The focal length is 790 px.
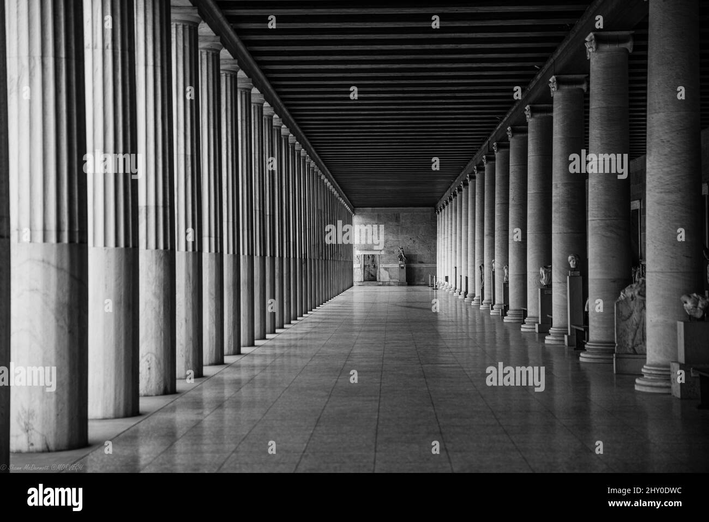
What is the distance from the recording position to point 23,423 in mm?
10359

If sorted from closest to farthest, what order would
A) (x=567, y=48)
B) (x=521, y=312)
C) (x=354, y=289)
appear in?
(x=567, y=48), (x=521, y=312), (x=354, y=289)

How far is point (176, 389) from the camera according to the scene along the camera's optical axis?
1577 centimetres

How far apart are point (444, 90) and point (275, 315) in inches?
410

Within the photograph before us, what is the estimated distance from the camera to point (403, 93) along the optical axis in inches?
1156

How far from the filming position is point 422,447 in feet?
33.7

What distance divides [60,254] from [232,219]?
11553 mm

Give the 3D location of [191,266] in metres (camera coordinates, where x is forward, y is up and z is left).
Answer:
(17.53, -0.12, 3.61)

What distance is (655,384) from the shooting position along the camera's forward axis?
14.4 m

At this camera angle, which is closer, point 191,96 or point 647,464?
point 647,464

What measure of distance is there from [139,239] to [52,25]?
5.38 m

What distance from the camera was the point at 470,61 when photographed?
82.7ft

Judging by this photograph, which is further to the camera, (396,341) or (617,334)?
(396,341)

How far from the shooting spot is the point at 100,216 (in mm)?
12664

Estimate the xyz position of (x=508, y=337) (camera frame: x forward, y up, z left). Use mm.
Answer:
(26016, -2501, -5048)

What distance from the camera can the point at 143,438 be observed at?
11117 mm

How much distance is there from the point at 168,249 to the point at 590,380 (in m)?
8.85

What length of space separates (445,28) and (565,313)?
9.08 metres

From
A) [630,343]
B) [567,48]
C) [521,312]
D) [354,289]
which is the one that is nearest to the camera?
[630,343]

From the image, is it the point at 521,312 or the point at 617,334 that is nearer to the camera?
the point at 617,334

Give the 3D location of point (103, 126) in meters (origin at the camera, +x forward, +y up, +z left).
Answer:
(12.76, 2.16, 4.03)

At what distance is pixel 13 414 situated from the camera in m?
10.4

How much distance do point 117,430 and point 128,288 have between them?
2.40 metres
